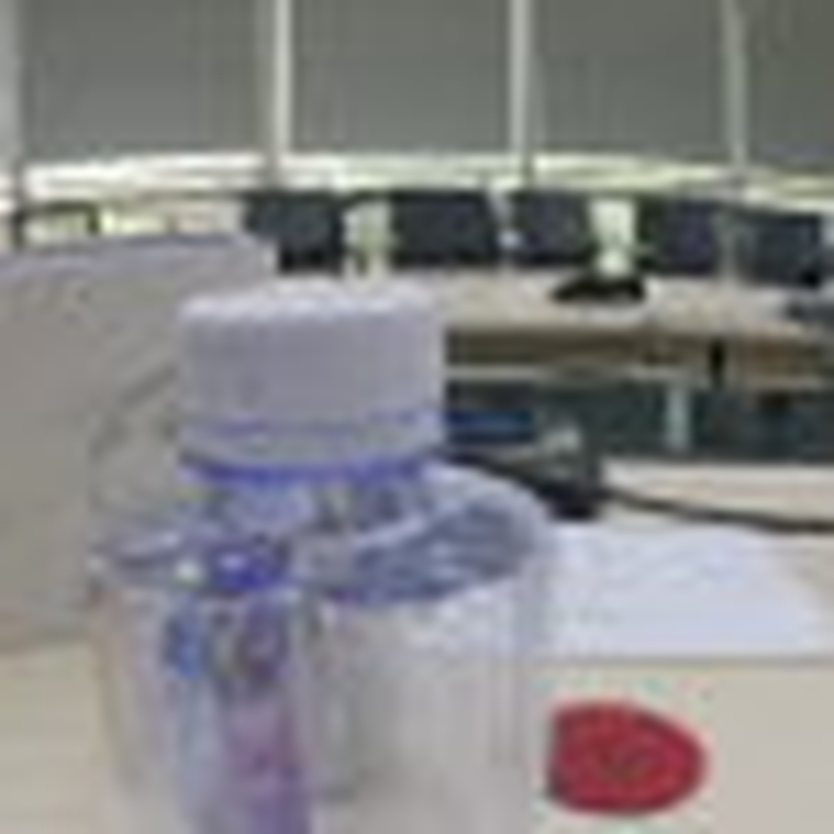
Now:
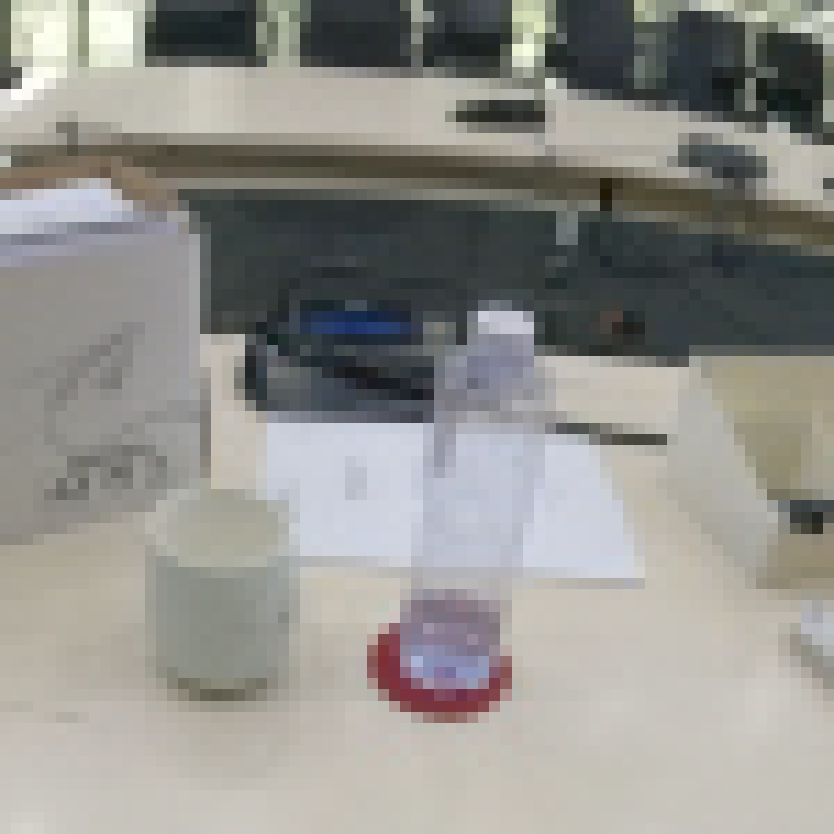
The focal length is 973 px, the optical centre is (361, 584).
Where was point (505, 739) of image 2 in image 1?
out of view
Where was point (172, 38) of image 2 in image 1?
hidden
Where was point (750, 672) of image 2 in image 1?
out of view
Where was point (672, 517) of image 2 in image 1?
out of view
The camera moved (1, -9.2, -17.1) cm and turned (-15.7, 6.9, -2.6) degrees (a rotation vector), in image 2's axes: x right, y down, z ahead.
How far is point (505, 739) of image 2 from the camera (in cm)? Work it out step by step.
Match in image 1: out of view, so can't triangulate
Depth by eye ≈ 57.8 cm
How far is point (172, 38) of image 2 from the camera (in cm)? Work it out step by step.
Match in image 1: hidden, so can't triangulate
Depth by eye ≈ 403.2 cm
